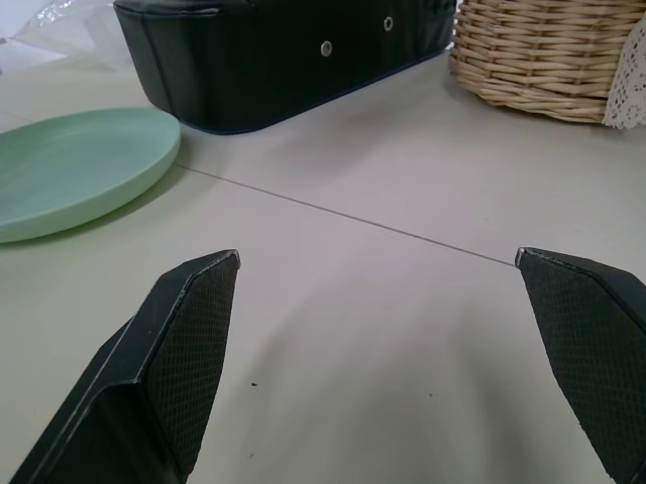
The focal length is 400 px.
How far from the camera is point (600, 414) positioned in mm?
71

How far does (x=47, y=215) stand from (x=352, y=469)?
8.56 inches

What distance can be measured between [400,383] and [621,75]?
0.281 m

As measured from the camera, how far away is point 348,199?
0.252 meters

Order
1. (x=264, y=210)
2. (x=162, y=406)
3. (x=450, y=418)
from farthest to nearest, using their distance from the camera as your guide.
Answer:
(x=264, y=210), (x=450, y=418), (x=162, y=406)

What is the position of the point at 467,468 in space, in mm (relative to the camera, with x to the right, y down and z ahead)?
(45, 68, 118)

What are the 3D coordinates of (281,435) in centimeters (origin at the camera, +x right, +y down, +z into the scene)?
(-1.2, 6.5, 13.3)

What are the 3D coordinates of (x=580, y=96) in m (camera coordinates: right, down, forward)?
(0.196, -0.108, 0.295)

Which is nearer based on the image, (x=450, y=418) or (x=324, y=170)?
(x=450, y=418)

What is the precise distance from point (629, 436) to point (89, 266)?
232 mm

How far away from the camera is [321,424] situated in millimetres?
135

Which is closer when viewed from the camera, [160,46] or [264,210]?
[264,210]

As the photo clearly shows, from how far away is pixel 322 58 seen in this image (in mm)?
377

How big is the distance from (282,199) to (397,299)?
0.113 metres

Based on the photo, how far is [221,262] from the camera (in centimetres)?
8.9

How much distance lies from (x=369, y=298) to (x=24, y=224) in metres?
0.201

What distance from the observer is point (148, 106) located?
0.421 meters

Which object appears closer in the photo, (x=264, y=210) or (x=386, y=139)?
(x=264, y=210)

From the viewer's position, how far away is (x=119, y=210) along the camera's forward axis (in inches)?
10.27

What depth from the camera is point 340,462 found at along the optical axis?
124 millimetres

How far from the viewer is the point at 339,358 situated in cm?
15.7

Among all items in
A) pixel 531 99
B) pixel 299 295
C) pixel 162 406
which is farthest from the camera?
pixel 531 99

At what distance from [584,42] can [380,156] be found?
158 mm
